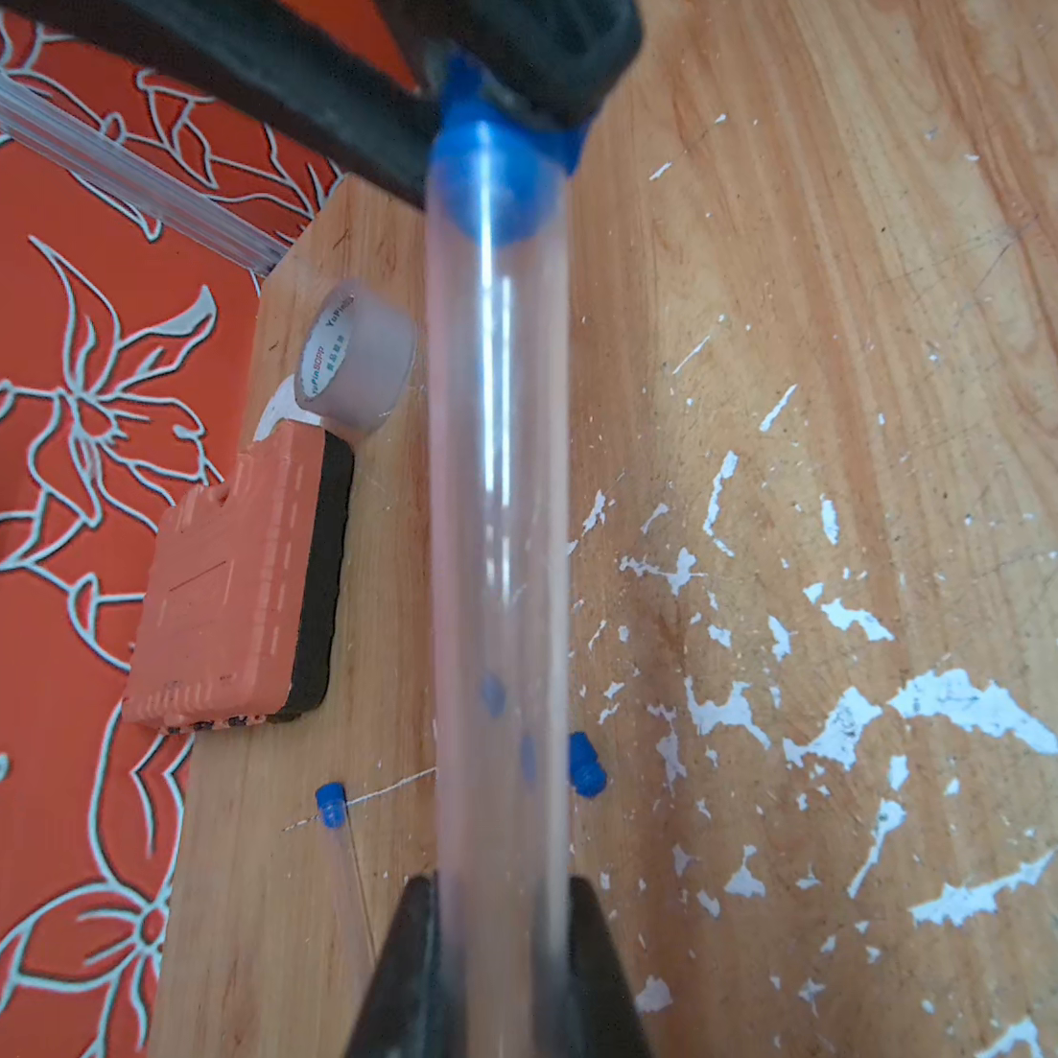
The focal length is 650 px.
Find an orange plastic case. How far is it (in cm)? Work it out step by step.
Pixel: (233, 644)
Edge pixels: (220, 725), (259, 442)
Size in the image = sqrt((259 - 220)^2 + (725 - 442)^2) = 286 px
Actual size ≈ 18.9 cm
Distance = focal length * actual size / size in the image = 650 * 18.9 / 286 = 43.0 cm
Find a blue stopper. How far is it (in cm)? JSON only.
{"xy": [329, 795], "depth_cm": 38.1}
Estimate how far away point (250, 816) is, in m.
0.467
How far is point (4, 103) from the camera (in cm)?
63.2
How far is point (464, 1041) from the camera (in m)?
0.071
